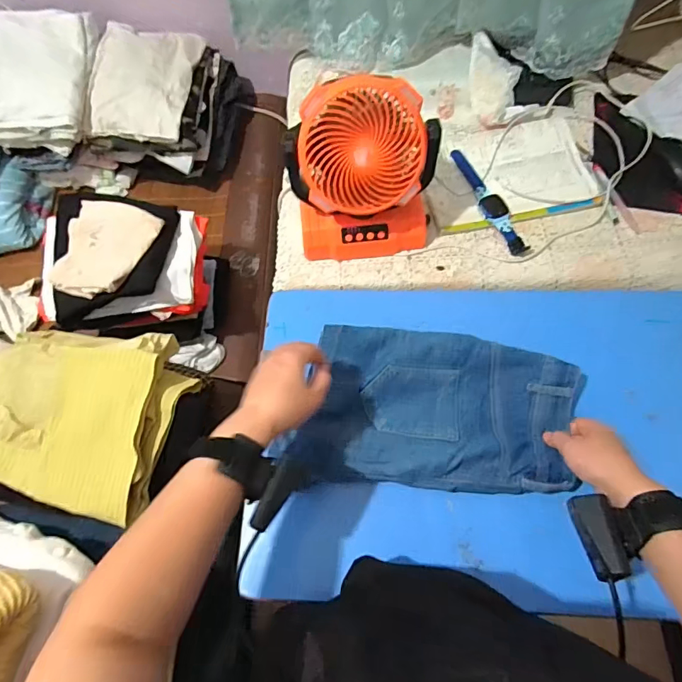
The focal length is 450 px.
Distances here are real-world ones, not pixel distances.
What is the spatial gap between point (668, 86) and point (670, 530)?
78.6 centimetres

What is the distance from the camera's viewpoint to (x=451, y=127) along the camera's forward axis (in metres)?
0.806

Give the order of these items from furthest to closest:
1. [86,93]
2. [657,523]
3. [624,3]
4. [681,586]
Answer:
[86,93] → [624,3] → [657,523] → [681,586]

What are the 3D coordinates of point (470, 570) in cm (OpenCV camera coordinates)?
(14.6, 25.8, 50.3)

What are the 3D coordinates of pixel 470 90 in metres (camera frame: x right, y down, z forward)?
(0.229, -0.443, 0.789)

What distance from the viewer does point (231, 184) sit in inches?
48.36

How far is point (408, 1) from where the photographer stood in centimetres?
73.6

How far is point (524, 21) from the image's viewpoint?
738 millimetres

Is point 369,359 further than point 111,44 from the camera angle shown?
No

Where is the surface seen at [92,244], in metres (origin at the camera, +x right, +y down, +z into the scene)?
(-0.455, -0.177, 0.817)

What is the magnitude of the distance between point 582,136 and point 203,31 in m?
0.985

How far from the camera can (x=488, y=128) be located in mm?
775

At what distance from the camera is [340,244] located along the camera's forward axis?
2.207ft

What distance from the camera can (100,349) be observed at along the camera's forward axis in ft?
1.936

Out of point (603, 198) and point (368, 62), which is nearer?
point (603, 198)

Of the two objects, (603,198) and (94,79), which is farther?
(94,79)

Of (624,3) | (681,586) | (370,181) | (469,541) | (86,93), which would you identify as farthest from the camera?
(86,93)

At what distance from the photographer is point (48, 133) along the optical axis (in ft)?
3.280

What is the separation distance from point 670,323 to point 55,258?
3.364ft

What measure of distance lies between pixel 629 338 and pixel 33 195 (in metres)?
1.385

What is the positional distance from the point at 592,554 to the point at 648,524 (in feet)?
0.181

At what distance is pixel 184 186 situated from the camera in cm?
122.4

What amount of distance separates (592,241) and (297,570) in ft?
2.073
